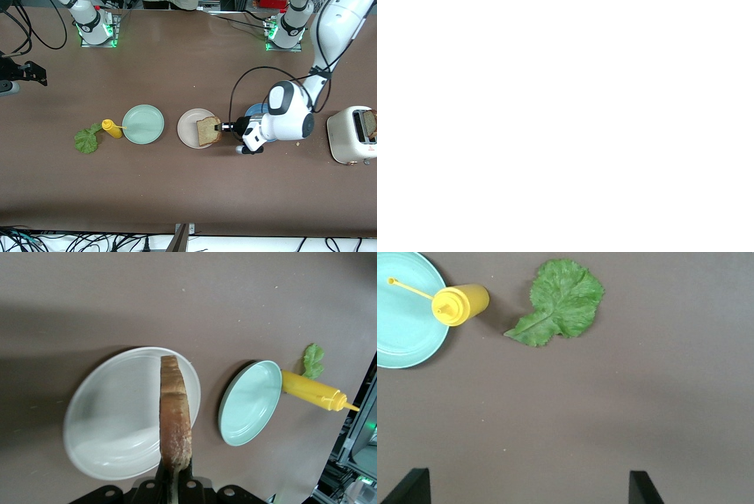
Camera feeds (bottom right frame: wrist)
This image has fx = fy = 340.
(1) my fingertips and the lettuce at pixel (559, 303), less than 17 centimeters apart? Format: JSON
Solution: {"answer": false}
